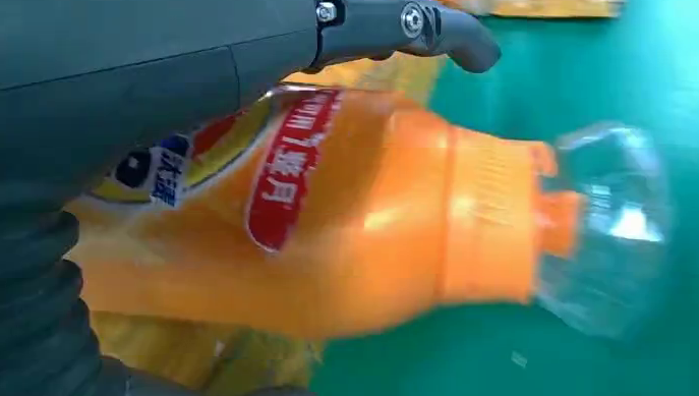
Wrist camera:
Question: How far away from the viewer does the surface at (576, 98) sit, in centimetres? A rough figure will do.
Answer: The distance between the lens and the surface at (576, 98) is 21 centimetres.

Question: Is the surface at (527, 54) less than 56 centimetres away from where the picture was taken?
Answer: yes

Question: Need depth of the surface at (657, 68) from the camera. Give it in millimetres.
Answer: Seen from the camera, the surface at (657, 68) lies at a depth of 209 millimetres.

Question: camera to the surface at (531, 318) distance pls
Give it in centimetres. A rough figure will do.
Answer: The surface at (531, 318) appears at a camera distance of 14 centimetres.

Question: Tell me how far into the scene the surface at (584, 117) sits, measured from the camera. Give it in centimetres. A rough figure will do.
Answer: The camera is separated from the surface at (584, 117) by 20 centimetres.

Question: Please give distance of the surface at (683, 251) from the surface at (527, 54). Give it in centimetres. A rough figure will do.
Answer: As the crow flies, the surface at (683, 251) to the surface at (527, 54) is 13 centimetres.

